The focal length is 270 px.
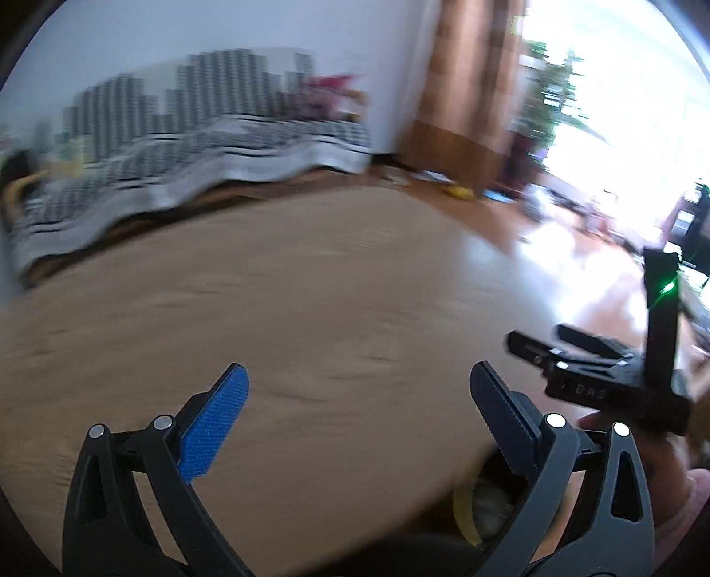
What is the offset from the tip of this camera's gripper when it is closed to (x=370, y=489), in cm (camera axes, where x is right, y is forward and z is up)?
(1.2, 5.3, -13.4)

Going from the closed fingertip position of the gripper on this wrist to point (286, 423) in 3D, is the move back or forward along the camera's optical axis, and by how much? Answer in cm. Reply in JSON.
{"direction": "forward", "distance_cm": 9.1}

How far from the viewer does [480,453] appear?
8.23 inches

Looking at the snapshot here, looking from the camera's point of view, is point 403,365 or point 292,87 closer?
point 403,365

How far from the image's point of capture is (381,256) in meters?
0.422

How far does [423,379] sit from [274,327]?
17.4 cm

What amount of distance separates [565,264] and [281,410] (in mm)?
1927

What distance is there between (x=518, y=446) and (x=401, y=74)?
2.448 metres

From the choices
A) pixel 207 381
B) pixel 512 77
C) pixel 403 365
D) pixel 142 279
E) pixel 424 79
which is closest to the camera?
pixel 207 381

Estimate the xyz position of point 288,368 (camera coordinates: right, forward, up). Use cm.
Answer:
(-6.9, 26.5, -8.2)

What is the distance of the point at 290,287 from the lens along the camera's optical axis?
1.156ft

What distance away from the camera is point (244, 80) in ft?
3.468

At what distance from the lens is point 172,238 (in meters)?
0.408

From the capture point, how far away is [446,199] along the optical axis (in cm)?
180.9

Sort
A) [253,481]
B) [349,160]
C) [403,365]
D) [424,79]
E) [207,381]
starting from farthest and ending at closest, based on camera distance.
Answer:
[424,79] → [349,160] → [403,365] → [207,381] → [253,481]

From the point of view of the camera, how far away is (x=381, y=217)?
51.8 centimetres

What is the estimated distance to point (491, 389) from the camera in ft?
0.279

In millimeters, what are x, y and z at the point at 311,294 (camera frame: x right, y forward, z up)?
(-57, 347, -8)

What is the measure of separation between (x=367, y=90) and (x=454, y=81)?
0.693m

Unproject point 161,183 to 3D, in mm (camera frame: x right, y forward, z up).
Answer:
(-667, 708, 353)

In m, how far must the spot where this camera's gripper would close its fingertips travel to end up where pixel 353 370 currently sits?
0.150

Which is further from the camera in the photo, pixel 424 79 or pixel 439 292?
pixel 424 79

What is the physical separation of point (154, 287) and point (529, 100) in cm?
274.3

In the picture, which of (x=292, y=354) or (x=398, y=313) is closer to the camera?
(x=292, y=354)

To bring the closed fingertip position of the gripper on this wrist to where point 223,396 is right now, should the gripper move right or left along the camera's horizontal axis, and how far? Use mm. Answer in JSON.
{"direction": "left", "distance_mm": 47}

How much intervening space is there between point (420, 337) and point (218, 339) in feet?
0.764

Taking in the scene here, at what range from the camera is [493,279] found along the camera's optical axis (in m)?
0.413
